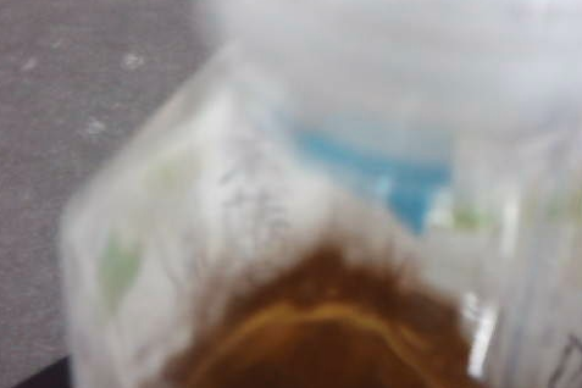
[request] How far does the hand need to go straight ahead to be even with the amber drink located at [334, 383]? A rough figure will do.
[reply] approx. 2 inches
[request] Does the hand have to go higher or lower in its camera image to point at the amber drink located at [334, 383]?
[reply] down
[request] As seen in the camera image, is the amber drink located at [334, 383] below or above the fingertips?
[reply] below
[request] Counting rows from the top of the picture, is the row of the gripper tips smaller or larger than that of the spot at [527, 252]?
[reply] larger
